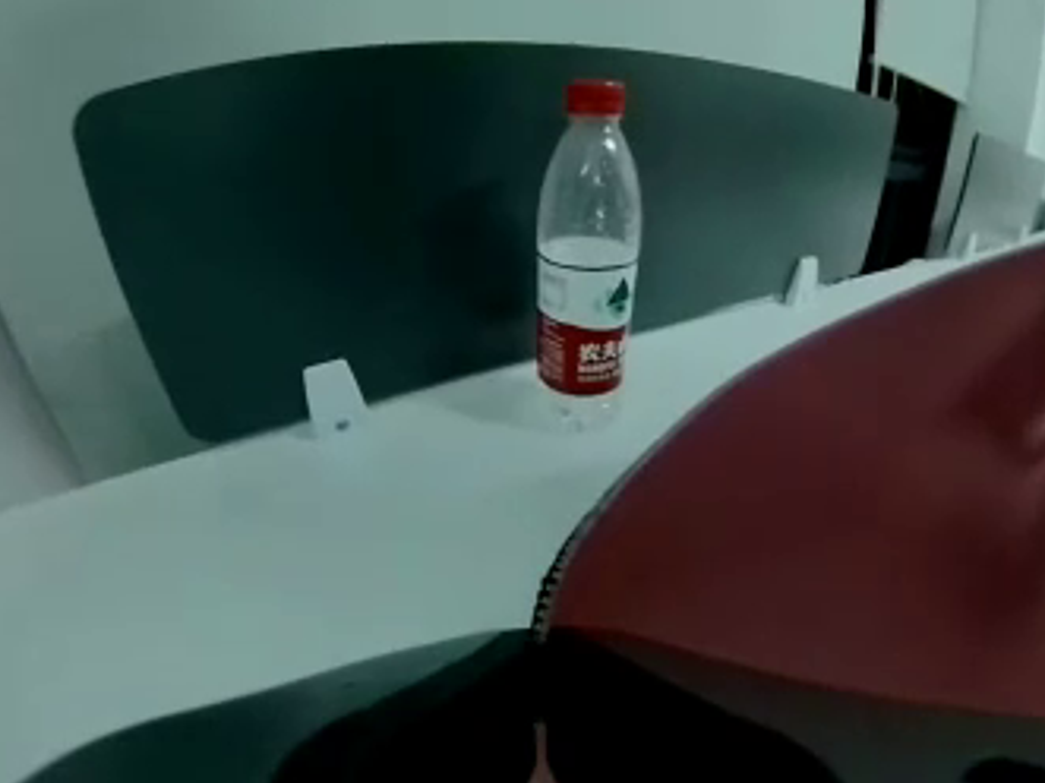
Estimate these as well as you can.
A gripper closing on the small bottle at (591,206) needs an opening of about 6 cm.
The camera sees the small bottle at (591,206) at a depth of 26 cm.
